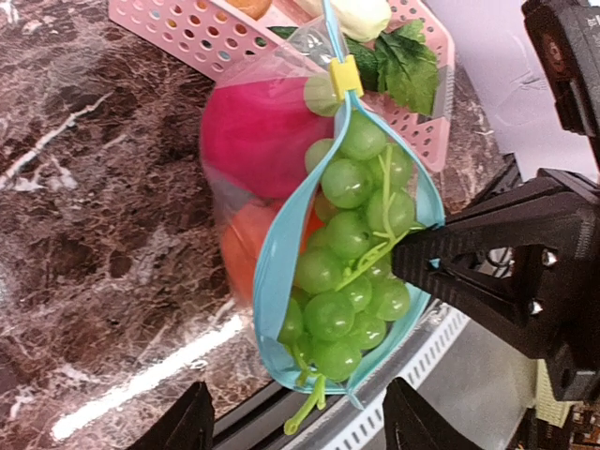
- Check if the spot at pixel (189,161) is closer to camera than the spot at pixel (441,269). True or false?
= false
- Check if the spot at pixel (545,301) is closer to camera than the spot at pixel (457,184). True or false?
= true
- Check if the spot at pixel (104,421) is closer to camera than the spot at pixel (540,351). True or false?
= false
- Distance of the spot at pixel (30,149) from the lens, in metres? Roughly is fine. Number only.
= 0.16
